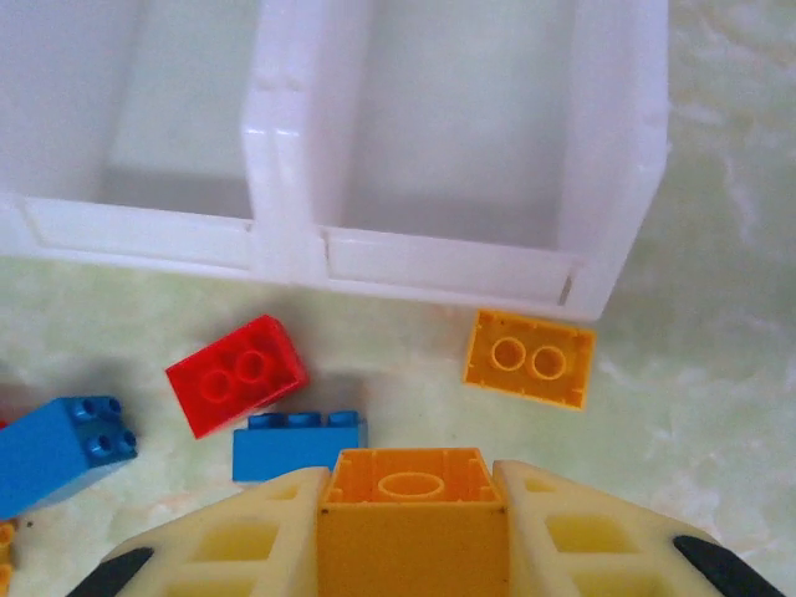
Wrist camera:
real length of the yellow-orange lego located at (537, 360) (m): 0.05
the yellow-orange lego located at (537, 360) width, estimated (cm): 3
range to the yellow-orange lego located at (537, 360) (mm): 196
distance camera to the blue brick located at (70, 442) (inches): 7
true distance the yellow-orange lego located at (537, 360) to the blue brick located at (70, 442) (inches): 7
